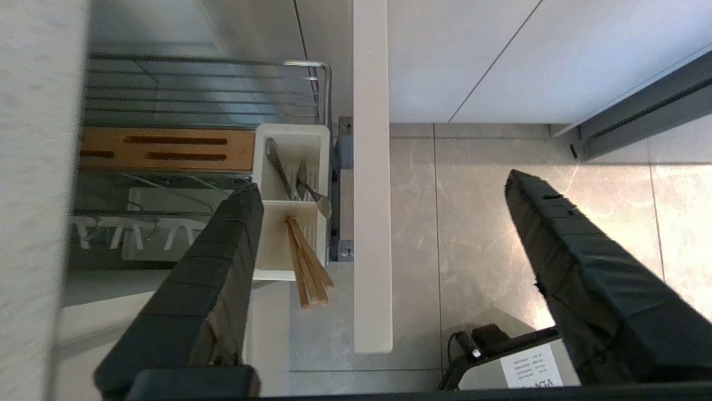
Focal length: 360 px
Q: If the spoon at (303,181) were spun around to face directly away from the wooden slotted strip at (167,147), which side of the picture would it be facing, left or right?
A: right
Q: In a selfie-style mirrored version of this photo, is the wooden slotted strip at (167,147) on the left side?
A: no
